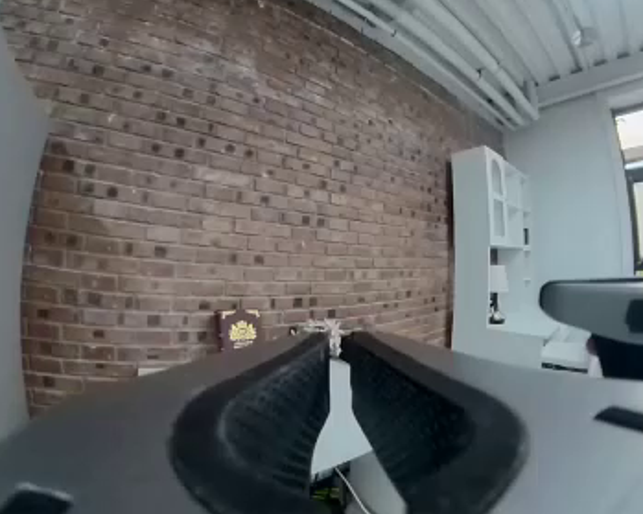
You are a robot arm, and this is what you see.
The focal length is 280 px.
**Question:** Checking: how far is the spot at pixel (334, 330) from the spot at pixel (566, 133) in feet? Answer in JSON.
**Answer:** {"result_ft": 8.9}

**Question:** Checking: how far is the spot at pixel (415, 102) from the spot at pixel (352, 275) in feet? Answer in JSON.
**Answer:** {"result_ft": 4.0}

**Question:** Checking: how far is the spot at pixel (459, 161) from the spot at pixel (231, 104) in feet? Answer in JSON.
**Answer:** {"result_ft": 4.9}

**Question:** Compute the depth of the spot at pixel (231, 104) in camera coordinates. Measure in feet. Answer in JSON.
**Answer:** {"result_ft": 3.2}

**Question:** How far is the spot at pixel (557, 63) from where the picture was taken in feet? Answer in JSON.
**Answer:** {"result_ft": 5.2}

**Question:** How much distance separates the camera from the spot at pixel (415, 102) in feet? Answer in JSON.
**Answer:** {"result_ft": 5.2}

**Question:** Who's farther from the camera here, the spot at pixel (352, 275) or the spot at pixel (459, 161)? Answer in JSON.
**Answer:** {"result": "spot at pixel (459, 161)"}

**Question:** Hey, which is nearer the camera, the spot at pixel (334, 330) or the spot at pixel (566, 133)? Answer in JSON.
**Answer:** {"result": "spot at pixel (334, 330)"}

